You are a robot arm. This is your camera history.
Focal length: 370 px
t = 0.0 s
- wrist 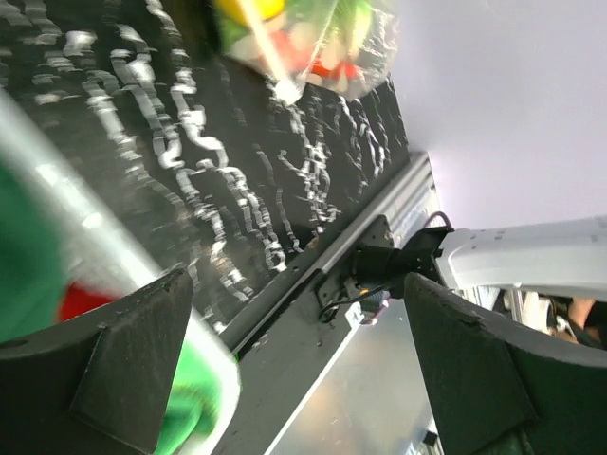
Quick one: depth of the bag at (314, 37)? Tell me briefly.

Roughly 14.5 inches from the viewpoint.

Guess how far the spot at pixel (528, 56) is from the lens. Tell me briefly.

Approximately 21.9 inches.

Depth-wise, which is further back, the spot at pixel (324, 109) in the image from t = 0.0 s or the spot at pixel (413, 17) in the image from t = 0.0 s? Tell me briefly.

It's the spot at pixel (413, 17) in the image from t = 0.0 s.

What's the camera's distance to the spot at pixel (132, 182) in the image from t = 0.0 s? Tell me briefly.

The spot at pixel (132, 182) in the image from t = 0.0 s sits about 12.4 inches away.

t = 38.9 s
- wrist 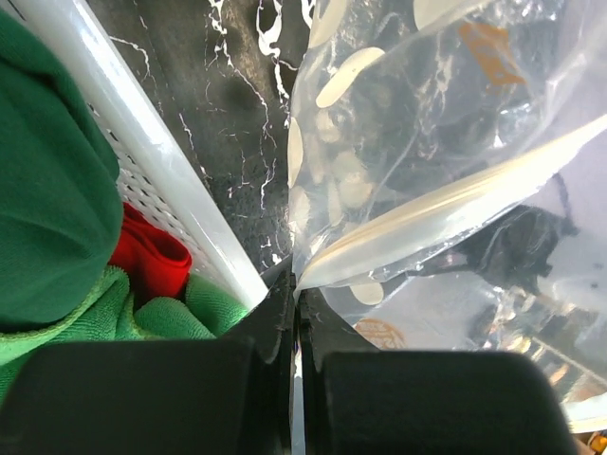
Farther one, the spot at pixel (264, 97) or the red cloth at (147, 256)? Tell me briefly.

The spot at pixel (264, 97) is further.

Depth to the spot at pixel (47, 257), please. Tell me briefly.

It's 3.9 inches away.

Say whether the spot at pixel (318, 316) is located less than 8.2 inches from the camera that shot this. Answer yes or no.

yes

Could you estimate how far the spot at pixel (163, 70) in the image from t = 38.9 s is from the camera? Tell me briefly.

Its depth is about 8.4 inches.

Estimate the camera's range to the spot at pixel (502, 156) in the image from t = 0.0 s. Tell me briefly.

Roughly 26.1 inches.

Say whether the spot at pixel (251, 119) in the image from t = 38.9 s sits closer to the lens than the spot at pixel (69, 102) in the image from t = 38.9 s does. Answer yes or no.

no

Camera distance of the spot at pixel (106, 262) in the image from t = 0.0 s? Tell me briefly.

Around 8.2 inches.

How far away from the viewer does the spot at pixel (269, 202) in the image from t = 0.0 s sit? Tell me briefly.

Looks like 17.1 inches.

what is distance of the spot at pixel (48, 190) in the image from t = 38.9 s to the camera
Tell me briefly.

3.4 inches.

